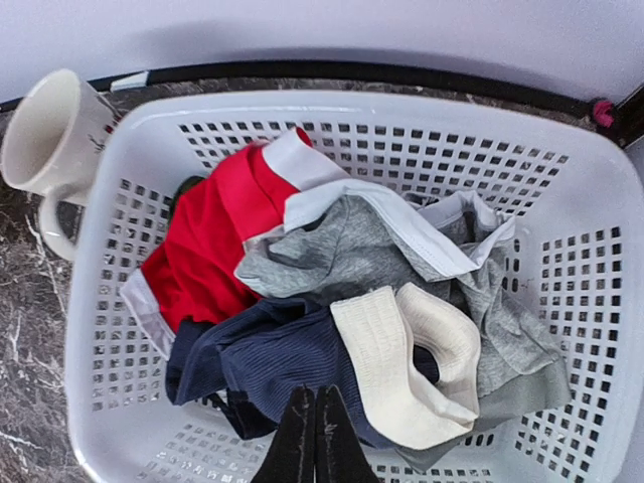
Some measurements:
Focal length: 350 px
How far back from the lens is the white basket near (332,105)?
6.9 in
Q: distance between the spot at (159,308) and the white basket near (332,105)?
7.0 in
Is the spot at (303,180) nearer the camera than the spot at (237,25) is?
Yes
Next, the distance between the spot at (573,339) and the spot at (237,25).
14.7 in
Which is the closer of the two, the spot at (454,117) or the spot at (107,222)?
The spot at (454,117)
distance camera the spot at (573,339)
6.9 in
